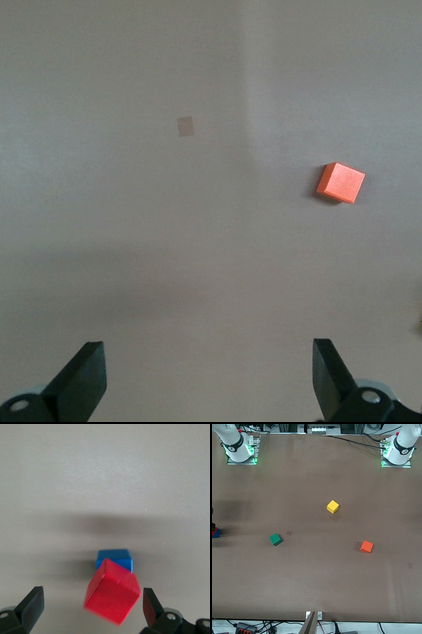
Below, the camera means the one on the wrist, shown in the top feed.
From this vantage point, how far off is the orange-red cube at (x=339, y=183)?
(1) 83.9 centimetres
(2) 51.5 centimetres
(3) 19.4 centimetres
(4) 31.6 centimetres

(2)

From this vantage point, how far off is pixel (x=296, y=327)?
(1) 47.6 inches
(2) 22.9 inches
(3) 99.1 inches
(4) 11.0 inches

(2)

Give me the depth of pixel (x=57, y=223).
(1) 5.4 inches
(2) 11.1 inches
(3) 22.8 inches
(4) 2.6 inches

(3)

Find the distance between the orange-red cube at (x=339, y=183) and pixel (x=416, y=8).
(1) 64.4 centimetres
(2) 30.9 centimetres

(2)

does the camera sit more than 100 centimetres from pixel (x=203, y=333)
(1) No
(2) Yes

(1)

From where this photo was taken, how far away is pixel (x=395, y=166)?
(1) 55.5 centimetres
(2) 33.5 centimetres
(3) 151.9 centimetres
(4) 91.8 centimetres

(1)

